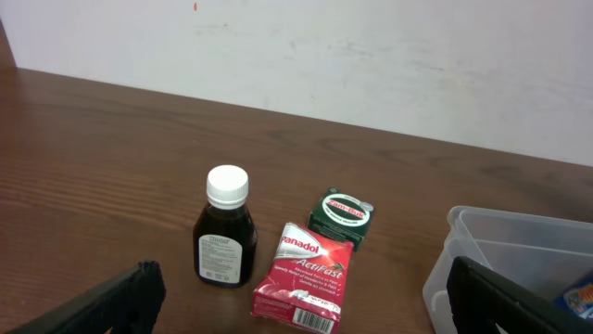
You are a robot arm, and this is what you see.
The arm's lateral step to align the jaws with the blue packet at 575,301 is 25.3cm to the right.
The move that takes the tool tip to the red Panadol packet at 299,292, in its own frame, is 0.1cm to the right, 12.0cm down and 9.8cm forward.
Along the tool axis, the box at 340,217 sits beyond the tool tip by 20.2cm.
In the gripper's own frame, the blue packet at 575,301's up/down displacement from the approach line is 15.6cm down.
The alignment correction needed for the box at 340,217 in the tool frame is 4.6cm to the right and 12.3cm down.
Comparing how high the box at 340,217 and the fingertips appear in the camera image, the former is higher.
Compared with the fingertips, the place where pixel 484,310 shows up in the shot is lower.
